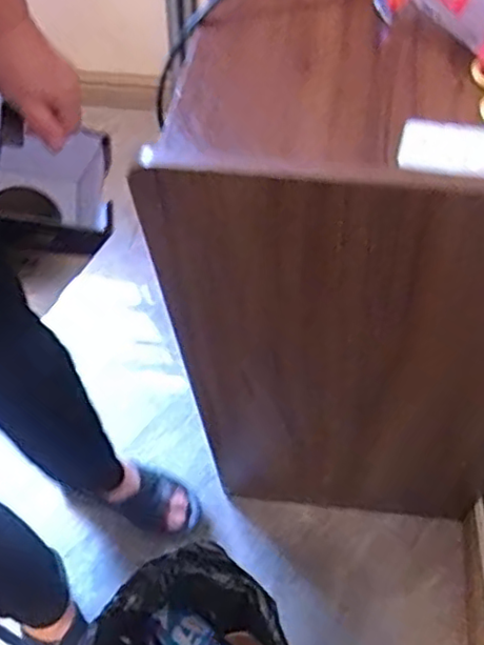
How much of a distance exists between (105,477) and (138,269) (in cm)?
51.7

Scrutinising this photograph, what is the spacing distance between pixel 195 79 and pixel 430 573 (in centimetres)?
85.8

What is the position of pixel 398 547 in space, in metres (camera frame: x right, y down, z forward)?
(0.256, 0.363, 1.076)

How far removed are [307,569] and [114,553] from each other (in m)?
0.315

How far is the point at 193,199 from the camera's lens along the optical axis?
47.2 cm

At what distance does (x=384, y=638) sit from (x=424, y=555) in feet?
0.460

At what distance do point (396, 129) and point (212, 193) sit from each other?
0.178 meters

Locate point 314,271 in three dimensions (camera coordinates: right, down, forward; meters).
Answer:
(0.061, -0.043, 0.537)

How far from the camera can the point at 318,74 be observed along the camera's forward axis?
0.579 m

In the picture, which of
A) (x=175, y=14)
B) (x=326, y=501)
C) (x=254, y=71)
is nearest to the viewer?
(x=254, y=71)

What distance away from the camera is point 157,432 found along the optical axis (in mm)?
1188

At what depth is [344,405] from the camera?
79.8 cm

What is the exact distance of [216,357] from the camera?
66.9 centimetres

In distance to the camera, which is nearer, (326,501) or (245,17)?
(245,17)

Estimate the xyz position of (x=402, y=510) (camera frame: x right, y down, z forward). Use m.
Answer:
(0.264, 0.305, 1.074)

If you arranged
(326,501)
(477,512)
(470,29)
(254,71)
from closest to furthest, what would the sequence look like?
(470,29) → (254,71) → (477,512) → (326,501)

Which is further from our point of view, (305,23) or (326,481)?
(326,481)

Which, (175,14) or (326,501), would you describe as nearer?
(326,501)

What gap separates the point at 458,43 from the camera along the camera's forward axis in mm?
542

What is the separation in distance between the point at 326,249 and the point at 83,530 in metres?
0.790

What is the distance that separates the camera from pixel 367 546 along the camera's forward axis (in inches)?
43.01

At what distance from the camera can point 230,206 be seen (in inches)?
18.78

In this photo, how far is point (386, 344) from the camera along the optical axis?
0.646 meters
